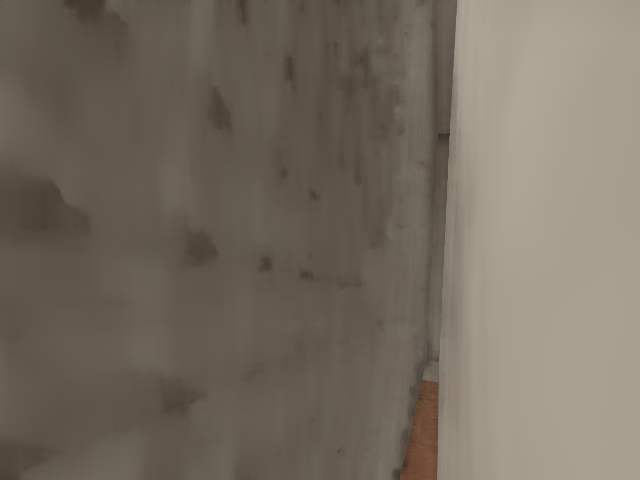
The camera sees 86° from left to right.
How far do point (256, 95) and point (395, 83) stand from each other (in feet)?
3.08

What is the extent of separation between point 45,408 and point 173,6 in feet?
0.78

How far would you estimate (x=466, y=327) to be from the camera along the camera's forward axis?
1.380 feet

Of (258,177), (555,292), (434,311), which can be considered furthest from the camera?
(434,311)

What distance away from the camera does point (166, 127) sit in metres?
0.22

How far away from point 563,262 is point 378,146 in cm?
83.9

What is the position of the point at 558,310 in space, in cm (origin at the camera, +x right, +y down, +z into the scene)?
(6.8, 2.0, 9.8)

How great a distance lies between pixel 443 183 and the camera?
20.280 feet

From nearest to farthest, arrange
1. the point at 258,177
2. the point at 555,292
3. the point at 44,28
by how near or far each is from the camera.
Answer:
the point at 555,292 < the point at 44,28 < the point at 258,177

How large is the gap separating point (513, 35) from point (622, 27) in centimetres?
14.9

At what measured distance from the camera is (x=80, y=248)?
169 mm

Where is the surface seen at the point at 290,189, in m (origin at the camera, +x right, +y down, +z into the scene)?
(-0.034, -0.058, 0.396)

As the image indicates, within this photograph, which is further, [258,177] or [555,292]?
[258,177]

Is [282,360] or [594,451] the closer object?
[594,451]

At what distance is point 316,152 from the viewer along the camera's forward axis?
1.542ft

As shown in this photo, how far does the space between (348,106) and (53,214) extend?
53.4cm

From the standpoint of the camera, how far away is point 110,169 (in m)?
0.18

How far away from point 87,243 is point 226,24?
0.20m

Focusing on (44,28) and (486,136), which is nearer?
(44,28)

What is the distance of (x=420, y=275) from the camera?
2.97 m

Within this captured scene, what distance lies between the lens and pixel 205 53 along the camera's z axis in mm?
249

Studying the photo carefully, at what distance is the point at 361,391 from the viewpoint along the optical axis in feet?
2.71

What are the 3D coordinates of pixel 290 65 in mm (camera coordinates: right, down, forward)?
(-33, -194, 382)
